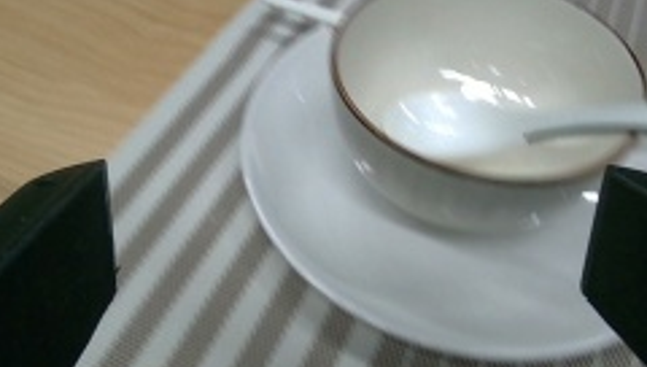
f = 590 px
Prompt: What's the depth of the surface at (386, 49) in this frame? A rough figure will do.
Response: 26cm

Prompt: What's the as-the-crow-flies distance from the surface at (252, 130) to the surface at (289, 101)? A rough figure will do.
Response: 3cm

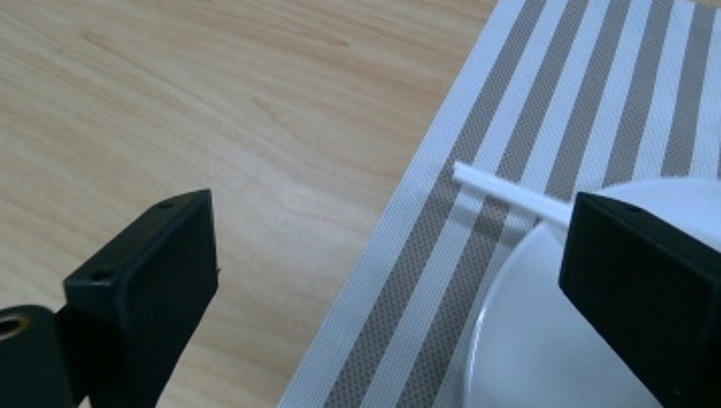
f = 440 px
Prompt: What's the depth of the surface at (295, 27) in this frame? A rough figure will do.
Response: 25cm

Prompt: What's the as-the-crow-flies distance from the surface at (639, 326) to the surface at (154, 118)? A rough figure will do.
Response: 21cm

